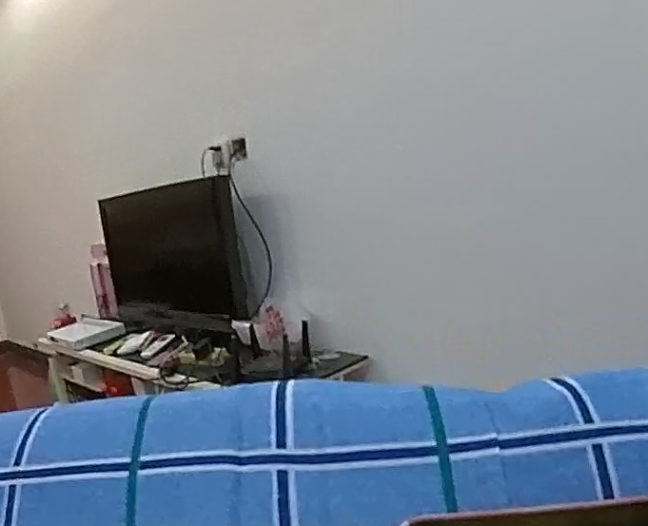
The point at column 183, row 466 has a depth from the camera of 0.274 m.
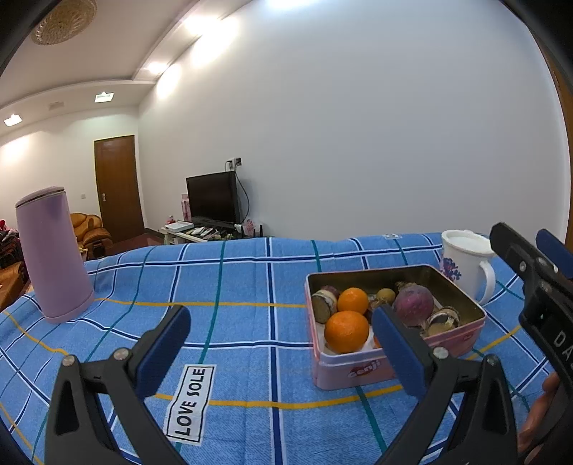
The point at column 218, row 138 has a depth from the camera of 1.878 m.
